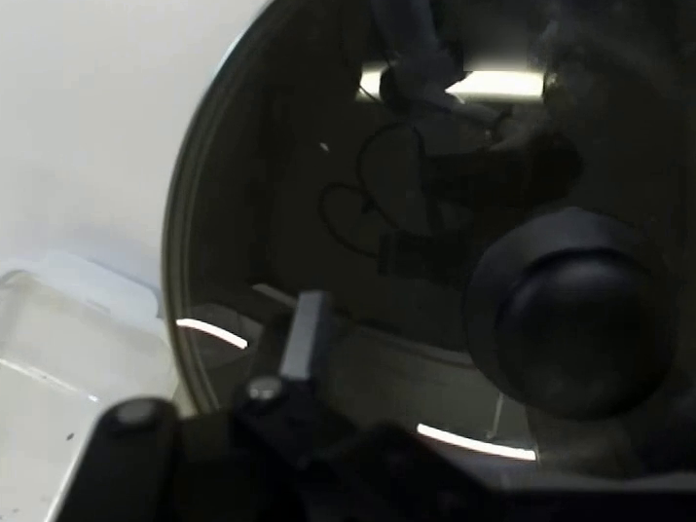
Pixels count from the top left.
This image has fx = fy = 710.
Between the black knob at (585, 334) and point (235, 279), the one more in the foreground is the black knob at (585, 334).
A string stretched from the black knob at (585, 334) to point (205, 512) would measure 4.3 inches.
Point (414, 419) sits 13.3 inches from the camera.
